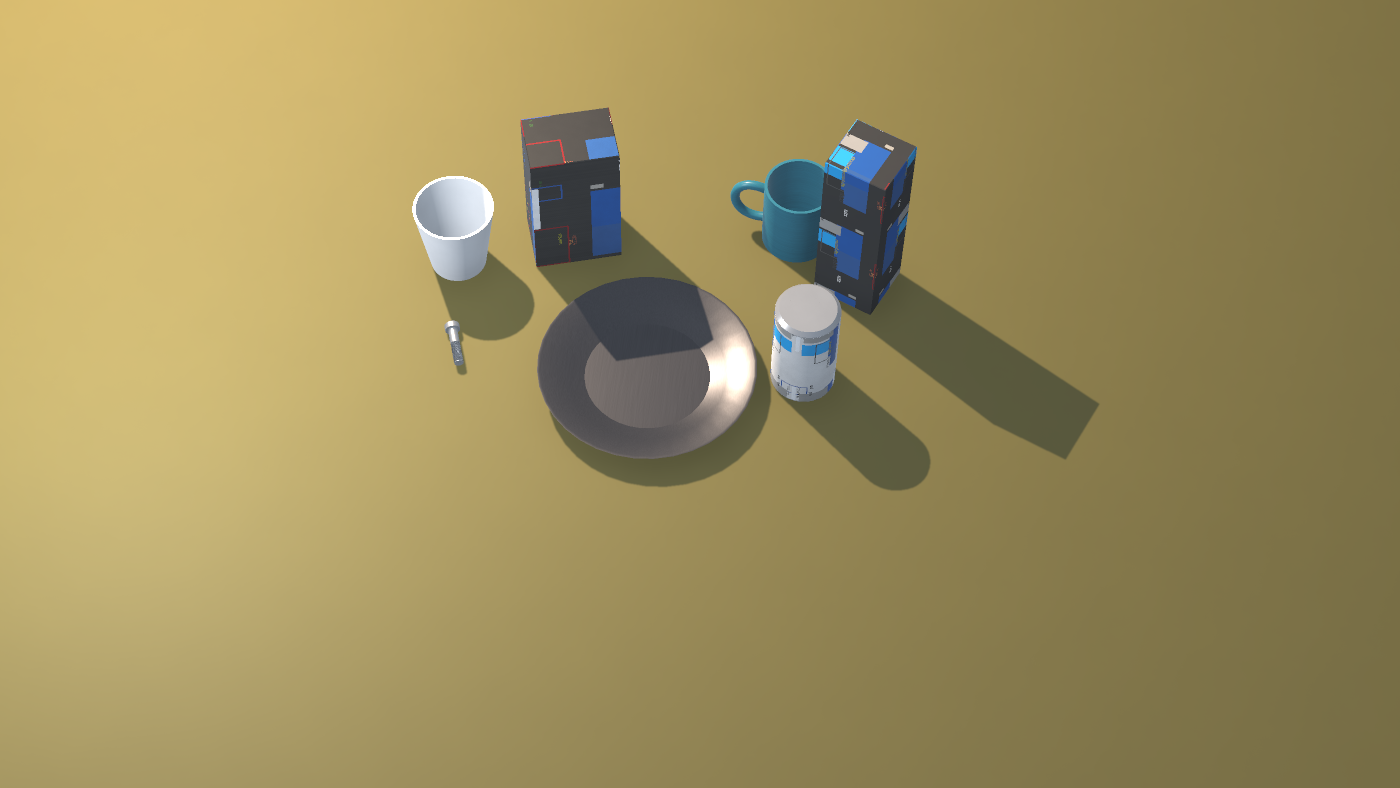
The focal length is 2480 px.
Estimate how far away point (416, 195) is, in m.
2.572
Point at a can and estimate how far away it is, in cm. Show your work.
Pixel: (805, 342)
Opposite edges: (773, 339), (837, 346)
Apparent size = √((837 - 773)² + (346 - 339)²) = 64 px
True size ≈ 6.4 cm
Depth = focal length · true size / apparent size = 2480 · 6.4 / 64 = 248.0 cm
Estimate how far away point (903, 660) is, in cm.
238.0
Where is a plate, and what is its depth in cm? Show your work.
Pixel: (647, 367)
Opposite edges: (537, 368), (756, 368)
Apparent size = 756 - 537 = 219 px
True size ≈ 22.4 cm
Depth = focal length · true size / apparent size = 2480 · 22.4 / 219 = 253.7 cm
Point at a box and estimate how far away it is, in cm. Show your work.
Pixel: (572, 186)
Opposite edges: (525, 193), (619, 180)
Apparent size = √((619 - 525)² + (193 - 180)²) = 95 px
True size ≈ 9.7 cm
Depth = focal length · true size / apparent size = 2480 · 9.7 / 95 = 253.2 cm
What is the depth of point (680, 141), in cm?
273.1
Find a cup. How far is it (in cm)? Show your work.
Pixel: (455, 225)
Opposite edges: (453, 176), (453, 280)
Apparent size = 280 - 176 = 104 px
True size ≈ 10.9 cm
Depth = focal length · true size / apparent size = 2480 · 10.9 / 104 = 259.9 cm
